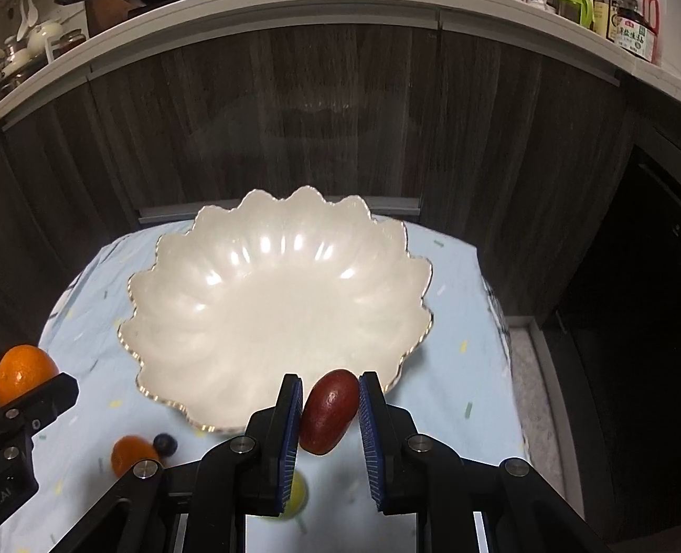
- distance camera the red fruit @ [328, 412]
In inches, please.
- That's 4.0 in.
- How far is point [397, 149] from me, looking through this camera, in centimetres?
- 50.5 cm or so.
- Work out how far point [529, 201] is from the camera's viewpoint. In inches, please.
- Close to 21.5 in.
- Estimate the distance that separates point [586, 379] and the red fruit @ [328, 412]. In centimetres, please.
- That's roughly 74.1 cm.
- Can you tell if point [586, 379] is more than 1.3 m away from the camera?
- nope
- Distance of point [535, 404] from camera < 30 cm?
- nope
